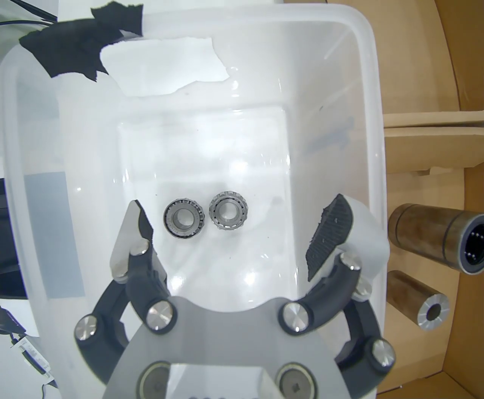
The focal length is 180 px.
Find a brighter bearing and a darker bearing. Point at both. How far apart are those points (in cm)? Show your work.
Brighter bearing: at (228, 210), depth ~ 17.7 cm
Darker bearing: at (183, 218), depth ~ 17.7 cm
Difference in the image plane ~ 4.5 cm
Depth difference = 17.7 - 17.7 = 0.0 cm
Distance = sqrt(difference in the image plane**2 + depth difference**2) = sqrt(4.5**2 + 0.0**2) = 4.5 cm
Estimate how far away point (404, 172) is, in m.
0.183
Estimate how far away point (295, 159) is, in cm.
17.6
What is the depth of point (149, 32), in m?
0.085
